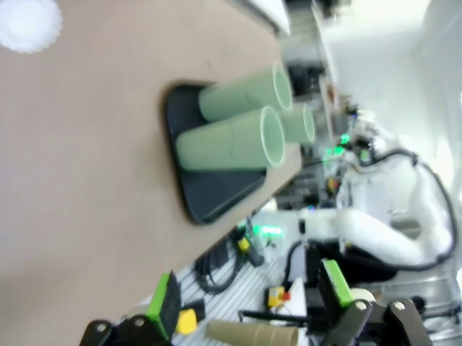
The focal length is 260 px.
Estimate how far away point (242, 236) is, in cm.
80.1
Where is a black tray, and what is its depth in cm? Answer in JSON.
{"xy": [211, 192], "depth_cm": 49.6}
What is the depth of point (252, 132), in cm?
34.1
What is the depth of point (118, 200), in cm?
31.9
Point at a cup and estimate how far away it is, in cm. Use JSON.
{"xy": [257, 90], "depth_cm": 40.8}
